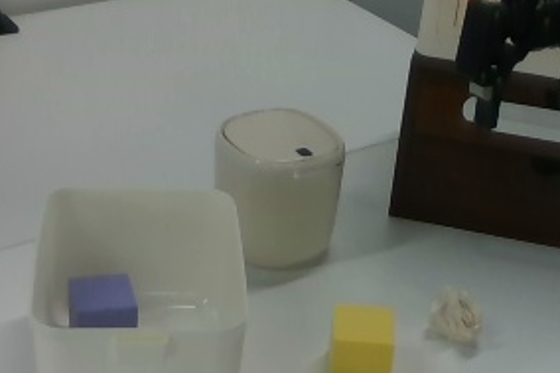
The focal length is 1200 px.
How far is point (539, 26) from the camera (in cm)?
93.7
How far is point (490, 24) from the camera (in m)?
0.918
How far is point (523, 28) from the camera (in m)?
0.941
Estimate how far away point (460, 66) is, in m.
0.947
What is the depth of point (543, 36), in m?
0.956
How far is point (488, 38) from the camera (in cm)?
92.3
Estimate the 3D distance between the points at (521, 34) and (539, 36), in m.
0.014
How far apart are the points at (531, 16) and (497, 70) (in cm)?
4.8
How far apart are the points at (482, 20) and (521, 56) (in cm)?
4.8
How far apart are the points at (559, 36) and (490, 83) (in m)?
0.071
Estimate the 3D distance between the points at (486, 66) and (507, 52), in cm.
2.5
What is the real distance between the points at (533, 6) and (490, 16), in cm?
4.4
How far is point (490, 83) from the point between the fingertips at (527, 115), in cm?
6.6
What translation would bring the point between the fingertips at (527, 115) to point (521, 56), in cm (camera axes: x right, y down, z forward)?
-1.5, -3.9, -5.8
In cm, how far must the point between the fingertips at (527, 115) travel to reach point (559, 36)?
7.2
